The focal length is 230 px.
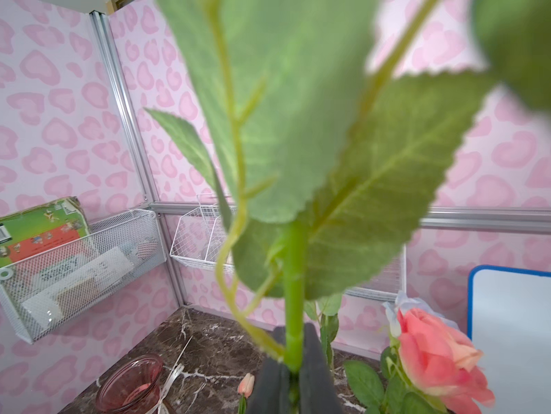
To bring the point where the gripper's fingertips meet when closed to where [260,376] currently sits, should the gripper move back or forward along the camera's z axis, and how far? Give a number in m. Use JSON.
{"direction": "back", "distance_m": 0.026}

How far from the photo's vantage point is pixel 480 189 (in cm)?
41.5

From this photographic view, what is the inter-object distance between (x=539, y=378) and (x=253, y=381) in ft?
1.780

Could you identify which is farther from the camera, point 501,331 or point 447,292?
point 447,292

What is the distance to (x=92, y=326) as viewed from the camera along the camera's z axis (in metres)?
0.730

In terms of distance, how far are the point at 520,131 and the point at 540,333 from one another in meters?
0.297

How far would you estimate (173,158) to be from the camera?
30.60 inches

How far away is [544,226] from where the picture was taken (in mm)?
365

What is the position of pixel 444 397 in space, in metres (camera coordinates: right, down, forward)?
(0.132, 0.138, 0.172)

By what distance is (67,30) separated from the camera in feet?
2.178

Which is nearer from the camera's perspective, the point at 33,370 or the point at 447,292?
the point at 447,292

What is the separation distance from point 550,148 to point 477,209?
0.133 metres

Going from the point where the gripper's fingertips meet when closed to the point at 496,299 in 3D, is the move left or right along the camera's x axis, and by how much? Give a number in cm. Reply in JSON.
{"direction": "right", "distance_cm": 28.4}

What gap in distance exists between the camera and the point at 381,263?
77 mm

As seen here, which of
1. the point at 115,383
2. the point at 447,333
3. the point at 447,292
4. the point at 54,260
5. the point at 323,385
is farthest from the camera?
the point at 54,260

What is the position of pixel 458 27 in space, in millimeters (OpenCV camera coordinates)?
(313, -284, 376)

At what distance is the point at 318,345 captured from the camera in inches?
3.13

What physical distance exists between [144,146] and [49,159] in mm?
243

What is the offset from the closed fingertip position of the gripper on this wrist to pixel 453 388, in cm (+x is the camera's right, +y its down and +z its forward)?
(12.8, 7.6, 7.0)

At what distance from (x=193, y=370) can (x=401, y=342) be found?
25.86 inches

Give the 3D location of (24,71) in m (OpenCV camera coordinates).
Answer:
(-0.611, -0.309, 0.599)

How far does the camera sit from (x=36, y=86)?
617 millimetres

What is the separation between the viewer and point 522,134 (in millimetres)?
367

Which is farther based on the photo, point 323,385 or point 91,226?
point 91,226

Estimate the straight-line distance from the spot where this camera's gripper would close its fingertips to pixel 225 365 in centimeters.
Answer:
68.5

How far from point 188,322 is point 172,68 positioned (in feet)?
2.532

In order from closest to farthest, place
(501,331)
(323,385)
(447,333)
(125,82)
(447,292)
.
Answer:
(323,385), (447,333), (501,331), (447,292), (125,82)
